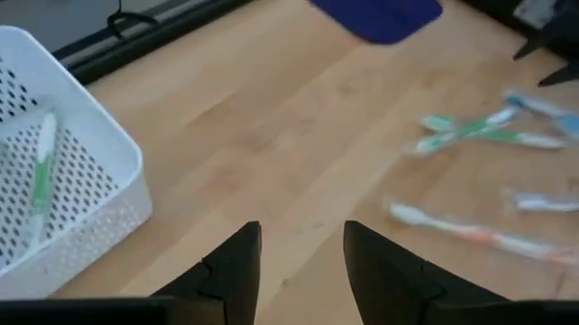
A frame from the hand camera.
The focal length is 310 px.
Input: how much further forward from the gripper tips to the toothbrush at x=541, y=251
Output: 17.1 cm
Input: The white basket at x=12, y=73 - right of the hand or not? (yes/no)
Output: No
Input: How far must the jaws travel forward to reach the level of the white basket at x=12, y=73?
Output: 19.7 cm
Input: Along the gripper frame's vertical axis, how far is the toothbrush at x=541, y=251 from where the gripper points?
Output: 12.1 cm down
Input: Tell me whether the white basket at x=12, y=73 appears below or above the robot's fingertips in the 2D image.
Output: Above
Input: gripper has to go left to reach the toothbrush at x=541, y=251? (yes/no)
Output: No
